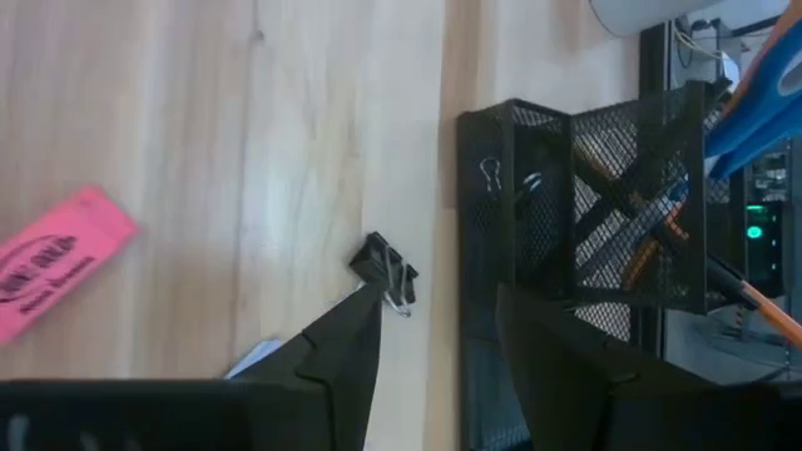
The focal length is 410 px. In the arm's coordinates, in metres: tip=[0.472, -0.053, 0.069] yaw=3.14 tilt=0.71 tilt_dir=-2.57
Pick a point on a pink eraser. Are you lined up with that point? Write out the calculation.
Pink eraser: pixel (57, 266)
Where the gripper would land if it went straight down: (315, 269)
Error right in the picture ≈ -0.086 m
Error up in the picture ≈ 0.007 m
Picture right, in the arm's axes = (cos(yaw), sin(yaw)) = (cos(3.14), sin(3.14)) = (-1.000, 0.002)
Picture up, in the arm's axes = (-sin(yaw), cos(yaw)) = (-0.002, -1.000)
Move = error right × picture right + error up × picture up = -0.086 × (-1.000, 0.002) + 0.007 × (-0.002, -1.000) = (0.086, -0.007) m
Target = tip + move = (0.472, -0.053) + (0.086, -0.007) = (0.558, -0.060) m
Distance to move = √(0.086² + (-0.007)²) = 0.086 m
Lined up (within 0.02 m)? 0.086 ≥ 0.02, so no
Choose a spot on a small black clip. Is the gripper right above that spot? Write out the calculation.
Small black clip: pixel (385, 271)
Where the gripper would land if it went straight down: (315, 269)
Error right in the picture ≈ 0.028 m
Error up in the picture ≈ -0.001 m
Picture right, in the arm's axes = (cos(yaw), sin(yaw)) = (cos(3.14), sin(3.14)) = (-1.000, 0.002)
Picture up, in the arm's axes = (-sin(yaw), cos(yaw)) = (-0.002, -1.000)
Move = error right × picture right + error up × picture up = 0.028 × (-1.000, 0.002) + (-0.001) × (-0.002, -1.000) = (-0.028, 0.001) m
Target = tip + move = (0.472, -0.053) + (-0.028, 0.001) = (0.444, -0.052) m
Distance to move = √((-0.028)² + 0.001²) = 0.028 m
Lined up (within 0.02 m)? 0.028 ≥ 0.02, so no
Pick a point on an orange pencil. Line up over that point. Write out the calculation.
Orange pencil: pixel (652, 241)
Where the gripper would land if it went straight down: (315, 269)
Error right in the picture ≈ 0.148 m
Error up in the picture ≈ 0.011 m
Picture right, in the arm's axes = (cos(yaw), sin(yaw)) = (cos(3.14), sin(3.14)) = (-1.000, 0.002)
Picture up, in the arm's axes = (-sin(yaw), cos(yaw)) = (-0.002, -1.000)
Move = error right × picture right + error up × picture up = 0.148 × (-1.000, 0.002) + 0.011 × (-0.002, -1.000) = (-0.148, -0.011) m
Target = tip + move = (0.472, -0.053) + (-0.148, -0.011) = (0.324, -0.064) m
Distance to move = √((-0.148)² + (-0.011)²) = 0.148 m
Already lined up (within 0.02 m)? 0.148 ≥ 0.02, so no
